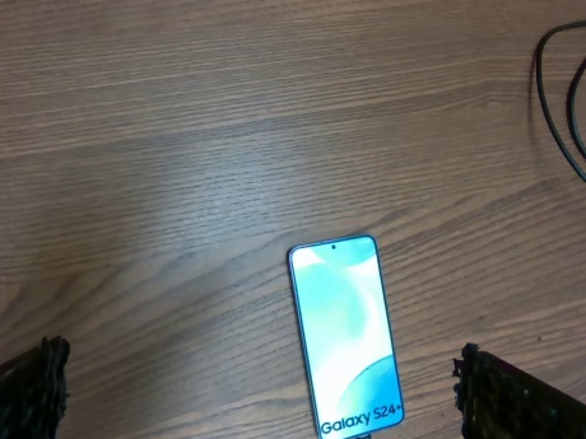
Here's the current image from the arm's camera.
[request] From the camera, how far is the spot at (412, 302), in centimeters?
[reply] 35.5 centimeters
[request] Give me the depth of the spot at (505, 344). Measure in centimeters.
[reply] 37.9 centimeters
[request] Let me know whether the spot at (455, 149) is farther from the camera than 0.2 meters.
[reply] yes
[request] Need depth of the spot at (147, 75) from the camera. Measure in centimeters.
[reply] 30.2 centimeters
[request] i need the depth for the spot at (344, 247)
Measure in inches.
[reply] 13.0 inches
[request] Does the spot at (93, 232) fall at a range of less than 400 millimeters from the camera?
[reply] yes
